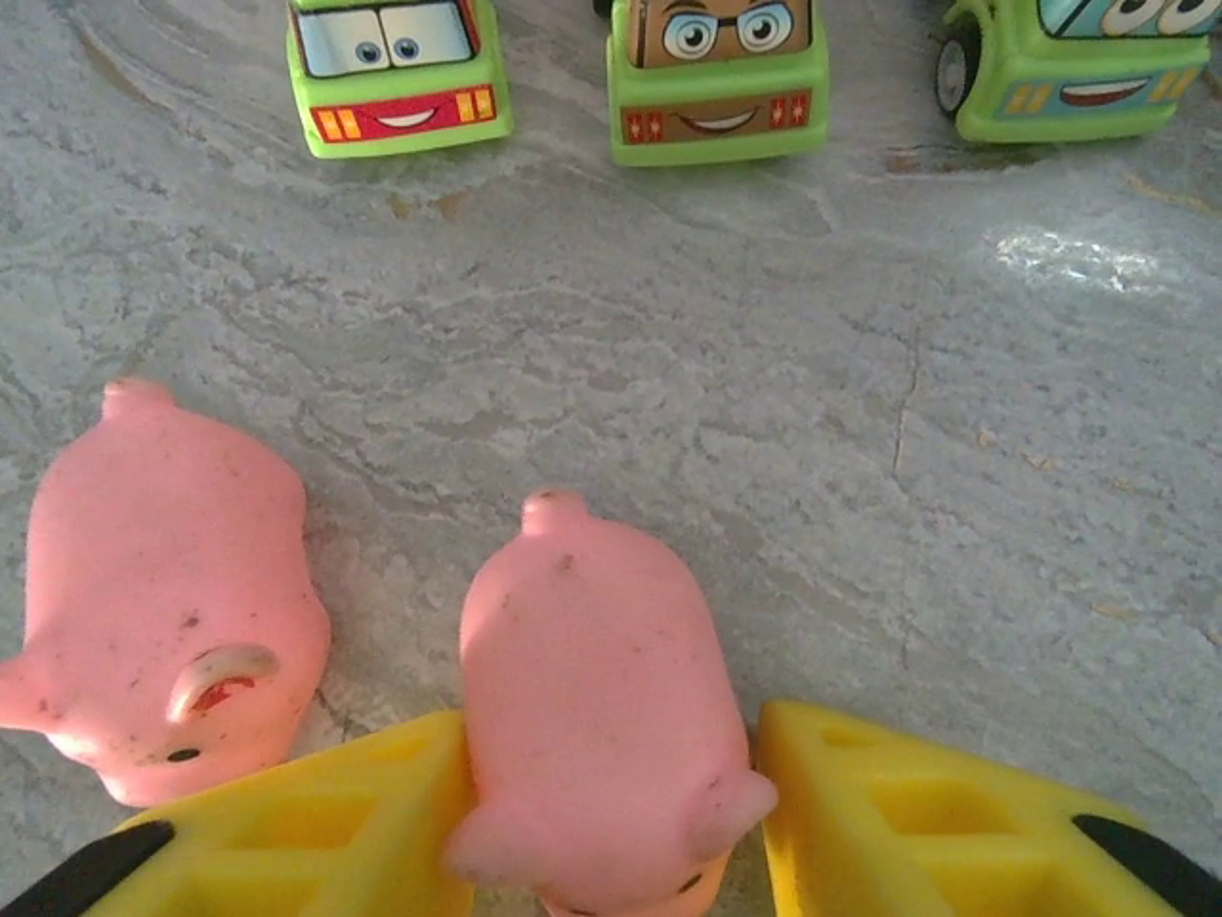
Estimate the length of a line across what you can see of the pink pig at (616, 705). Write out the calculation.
Physical span ≈ 2.9 cm
Edge pixels: (465, 697), (740, 713)
Span in the image = √((740 - 465)² + (713 - 697)²) = 275 px
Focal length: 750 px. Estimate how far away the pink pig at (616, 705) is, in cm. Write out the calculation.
Distance = focal length · physical span / span in the image = 750 · 2.9 / 275 = 7.9 cm
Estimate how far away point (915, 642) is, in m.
0.097
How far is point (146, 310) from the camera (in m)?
0.114
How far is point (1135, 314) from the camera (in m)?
0.102
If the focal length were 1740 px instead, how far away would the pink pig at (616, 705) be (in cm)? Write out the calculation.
Distance = focal length · physical span / span in the image = 1740 · 2.9 / 275 = 18.3 cm
